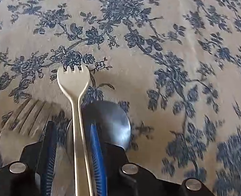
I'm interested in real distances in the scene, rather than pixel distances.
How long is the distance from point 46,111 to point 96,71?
0.06 m

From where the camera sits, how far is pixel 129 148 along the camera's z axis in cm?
14.8

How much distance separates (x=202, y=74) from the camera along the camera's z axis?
197mm

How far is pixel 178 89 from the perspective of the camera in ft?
0.60

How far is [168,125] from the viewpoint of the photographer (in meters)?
0.16

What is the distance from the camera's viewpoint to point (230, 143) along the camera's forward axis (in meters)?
0.16

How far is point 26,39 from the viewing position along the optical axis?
185mm

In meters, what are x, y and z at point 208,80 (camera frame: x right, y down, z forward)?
(0.089, -0.015, 0.195)

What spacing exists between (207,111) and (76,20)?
6.29 inches

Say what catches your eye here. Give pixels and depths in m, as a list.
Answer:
- blue-flowered cloth (109, 2): 0.237 m
- white plastic fork (74, 86): 0.144 m
- metal fork (27, 117): 0.145 m
- metal spoon (114, 123): 0.135 m

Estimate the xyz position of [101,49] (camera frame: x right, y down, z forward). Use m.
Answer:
(-0.017, -0.046, 0.192)

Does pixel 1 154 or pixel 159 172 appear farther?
pixel 159 172

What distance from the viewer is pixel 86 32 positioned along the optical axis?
0.653 ft

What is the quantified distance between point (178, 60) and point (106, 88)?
3.21 inches

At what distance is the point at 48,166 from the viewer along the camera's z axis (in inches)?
3.20

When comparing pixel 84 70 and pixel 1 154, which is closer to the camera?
pixel 1 154

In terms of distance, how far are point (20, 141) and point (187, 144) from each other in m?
0.12
